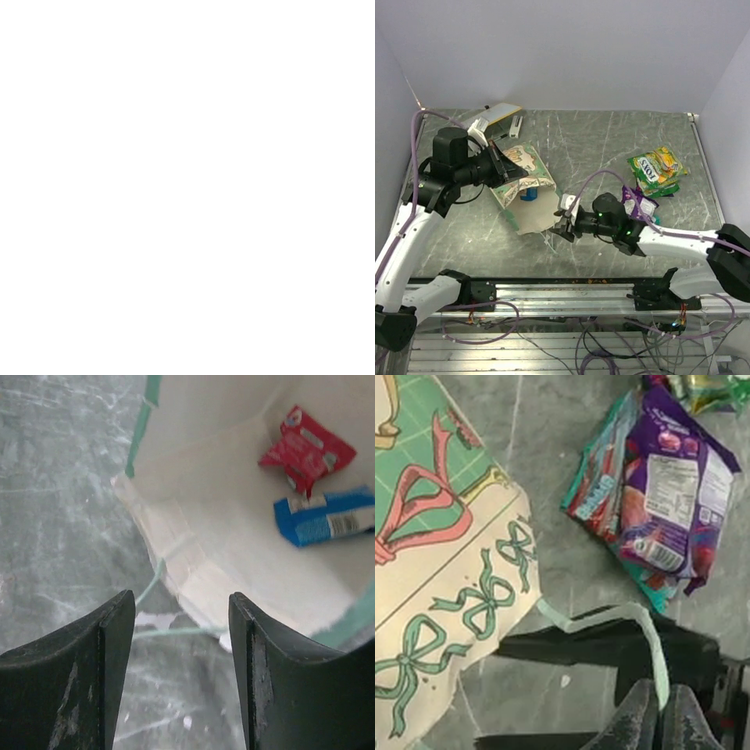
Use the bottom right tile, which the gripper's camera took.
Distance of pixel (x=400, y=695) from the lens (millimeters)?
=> 210 millimeters
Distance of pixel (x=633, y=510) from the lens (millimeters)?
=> 503 millimeters
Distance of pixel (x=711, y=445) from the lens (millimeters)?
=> 550 millimeters
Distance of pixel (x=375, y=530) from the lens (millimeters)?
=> 211 millimeters
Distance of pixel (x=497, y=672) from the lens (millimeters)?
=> 484 millimeters
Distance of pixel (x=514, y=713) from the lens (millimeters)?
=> 493 millimeters
